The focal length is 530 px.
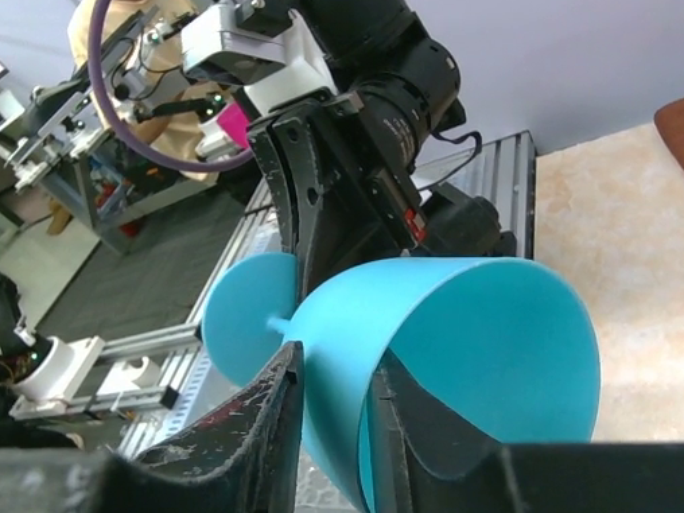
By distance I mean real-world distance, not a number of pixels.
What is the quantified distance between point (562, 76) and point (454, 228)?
1.108 feet

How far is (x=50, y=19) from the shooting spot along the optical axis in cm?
342.8

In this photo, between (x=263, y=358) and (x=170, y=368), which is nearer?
(x=263, y=358)

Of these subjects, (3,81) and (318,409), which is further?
(3,81)

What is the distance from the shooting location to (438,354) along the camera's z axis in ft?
0.59

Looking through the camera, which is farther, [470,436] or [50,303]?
[50,303]

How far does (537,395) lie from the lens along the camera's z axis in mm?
162

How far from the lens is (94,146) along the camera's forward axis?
2.71 metres

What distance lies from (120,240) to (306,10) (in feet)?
12.60

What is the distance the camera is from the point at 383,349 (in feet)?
0.39

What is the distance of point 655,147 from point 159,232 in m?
3.47

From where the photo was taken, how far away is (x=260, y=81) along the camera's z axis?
0.28 metres

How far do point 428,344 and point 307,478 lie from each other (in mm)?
417

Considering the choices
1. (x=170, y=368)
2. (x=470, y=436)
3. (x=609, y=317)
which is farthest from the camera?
(x=170, y=368)

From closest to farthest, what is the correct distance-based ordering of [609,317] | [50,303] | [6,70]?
[609,317]
[6,70]
[50,303]

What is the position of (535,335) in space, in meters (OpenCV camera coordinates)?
(0.060, 0.025, 0.162)

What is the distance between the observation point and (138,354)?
0.90 m

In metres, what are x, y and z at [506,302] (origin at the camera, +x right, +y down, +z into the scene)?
(0.051, 0.014, 0.162)

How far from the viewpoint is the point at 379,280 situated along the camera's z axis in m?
0.15

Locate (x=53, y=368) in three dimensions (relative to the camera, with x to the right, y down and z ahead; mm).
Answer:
(-496, 192, 901)

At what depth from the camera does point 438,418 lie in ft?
0.28

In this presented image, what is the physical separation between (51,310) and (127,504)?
438.2 cm

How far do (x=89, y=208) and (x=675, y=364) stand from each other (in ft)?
12.04
